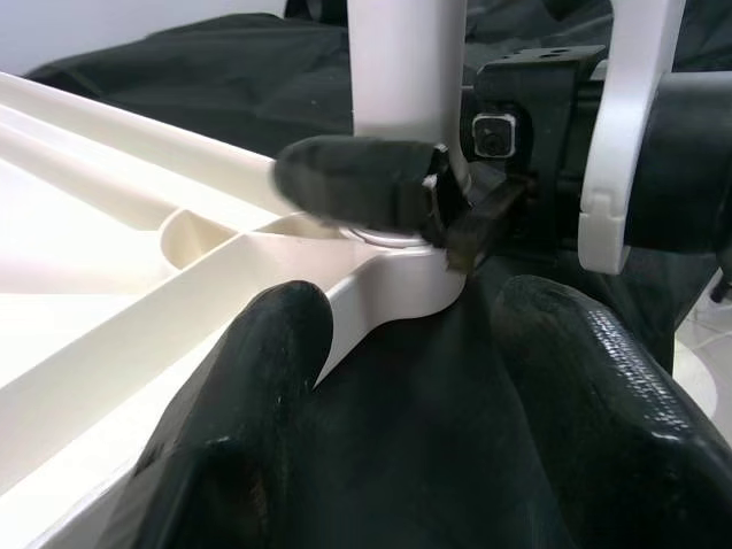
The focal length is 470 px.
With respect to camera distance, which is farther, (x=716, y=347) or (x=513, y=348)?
(x=716, y=347)

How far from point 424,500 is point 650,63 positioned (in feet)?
0.407

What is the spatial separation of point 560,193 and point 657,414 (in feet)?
0.285

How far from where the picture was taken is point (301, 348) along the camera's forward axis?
0.268 ft

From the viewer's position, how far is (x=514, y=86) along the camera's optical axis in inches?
5.07

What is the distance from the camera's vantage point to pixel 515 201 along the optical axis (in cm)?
13.3

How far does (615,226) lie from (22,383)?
150 mm

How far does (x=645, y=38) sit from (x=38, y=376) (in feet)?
0.534

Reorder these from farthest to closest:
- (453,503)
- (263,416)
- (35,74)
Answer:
1. (35,74)
2. (453,503)
3. (263,416)

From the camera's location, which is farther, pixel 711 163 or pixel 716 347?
pixel 716 347

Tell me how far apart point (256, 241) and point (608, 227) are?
0.112 meters

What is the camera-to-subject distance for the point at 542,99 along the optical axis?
125 mm

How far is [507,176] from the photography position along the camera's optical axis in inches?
5.53

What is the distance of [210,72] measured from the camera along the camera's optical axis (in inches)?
16.63

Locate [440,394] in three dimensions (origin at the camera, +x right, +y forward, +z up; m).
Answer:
(0.025, 0.158, -0.040)

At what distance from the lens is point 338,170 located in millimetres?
129

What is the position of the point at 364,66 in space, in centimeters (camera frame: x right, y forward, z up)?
(0.0, 14.1, 6.4)

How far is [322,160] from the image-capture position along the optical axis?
13.2 centimetres

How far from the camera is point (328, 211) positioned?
13.9 cm

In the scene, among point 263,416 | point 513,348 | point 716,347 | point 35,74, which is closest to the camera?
point 263,416

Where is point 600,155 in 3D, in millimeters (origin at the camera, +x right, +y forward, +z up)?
(58, 114, 30)

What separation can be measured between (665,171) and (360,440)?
112mm

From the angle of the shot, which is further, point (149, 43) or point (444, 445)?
point (149, 43)
